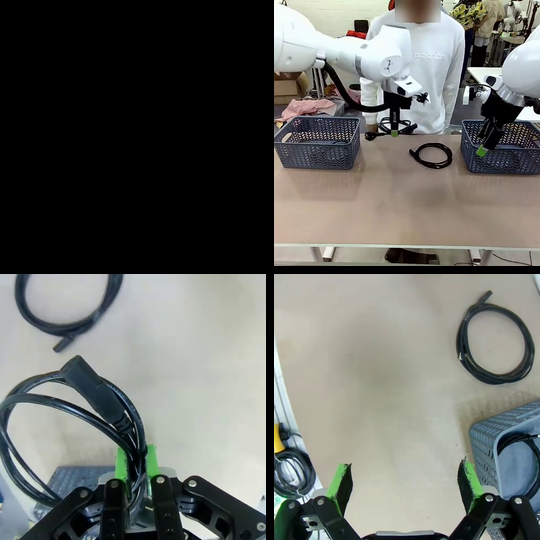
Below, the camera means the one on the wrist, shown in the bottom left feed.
The image puts point (101, 356) at a depth of 11.8 inches.
The estimated distance from point (34, 492) to point (117, 488) is 4.1 inches.
The distance from the camera to point (71, 457) exceeds that to point (34, 492) by 9.1 inches.
